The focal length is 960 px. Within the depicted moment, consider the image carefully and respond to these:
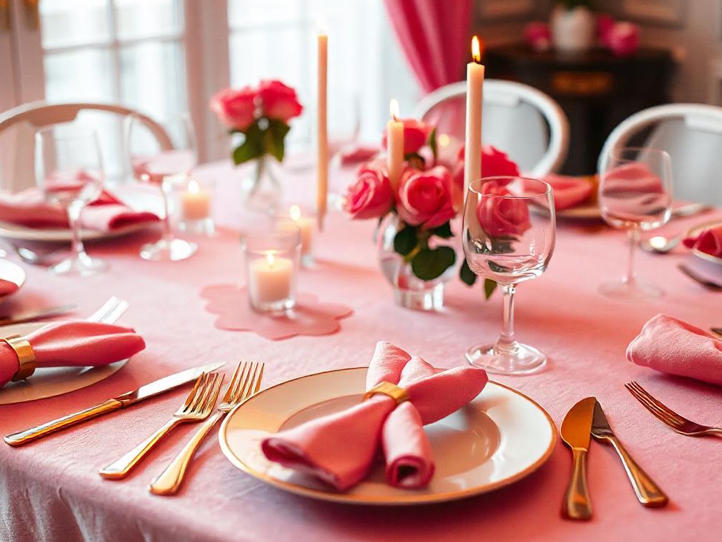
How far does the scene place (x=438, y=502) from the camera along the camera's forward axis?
0.80m

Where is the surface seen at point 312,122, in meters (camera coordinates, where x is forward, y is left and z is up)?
(1.84, 0.09, 0.28)

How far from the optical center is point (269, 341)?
121 cm

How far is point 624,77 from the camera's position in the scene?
11.0ft

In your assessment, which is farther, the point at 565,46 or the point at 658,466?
the point at 565,46

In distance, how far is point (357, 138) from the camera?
197 cm

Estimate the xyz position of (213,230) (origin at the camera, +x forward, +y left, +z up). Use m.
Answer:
(1.68, 0.26, 0.07)

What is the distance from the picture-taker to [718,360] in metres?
1.01

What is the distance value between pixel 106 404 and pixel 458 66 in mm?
2617

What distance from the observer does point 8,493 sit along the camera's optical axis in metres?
0.93

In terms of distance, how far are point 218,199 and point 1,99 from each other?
1074 mm

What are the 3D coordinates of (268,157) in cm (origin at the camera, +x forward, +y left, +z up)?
(178, 17, 21)

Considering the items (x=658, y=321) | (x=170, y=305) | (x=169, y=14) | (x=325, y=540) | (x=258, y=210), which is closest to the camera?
(x=325, y=540)

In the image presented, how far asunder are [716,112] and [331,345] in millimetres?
1268

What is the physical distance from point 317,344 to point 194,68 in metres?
2.11

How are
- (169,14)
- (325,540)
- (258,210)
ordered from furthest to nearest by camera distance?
(169,14) > (258,210) > (325,540)

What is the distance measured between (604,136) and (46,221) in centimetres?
232

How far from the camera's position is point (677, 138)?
7.02 ft

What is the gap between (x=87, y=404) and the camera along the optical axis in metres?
1.03

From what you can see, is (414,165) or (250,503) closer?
(250,503)

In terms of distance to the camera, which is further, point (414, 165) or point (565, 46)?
point (565, 46)

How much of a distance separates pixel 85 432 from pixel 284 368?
25 cm

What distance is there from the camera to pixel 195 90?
10.3 ft
